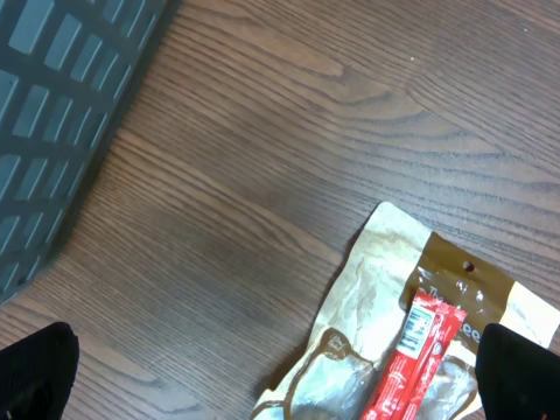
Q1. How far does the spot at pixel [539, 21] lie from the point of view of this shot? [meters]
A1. That's 0.277 meters.

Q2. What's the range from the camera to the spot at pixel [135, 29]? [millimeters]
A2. Looks like 236 millimeters.

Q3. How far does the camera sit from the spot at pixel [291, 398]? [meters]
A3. Maybe 0.276 meters.

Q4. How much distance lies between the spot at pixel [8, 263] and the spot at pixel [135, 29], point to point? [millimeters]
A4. It comes to 163 millimeters.

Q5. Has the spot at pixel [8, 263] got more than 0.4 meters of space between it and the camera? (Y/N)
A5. N

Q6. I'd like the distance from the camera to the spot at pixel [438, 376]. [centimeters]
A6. Roughly 25.8 centimeters from the viewpoint.

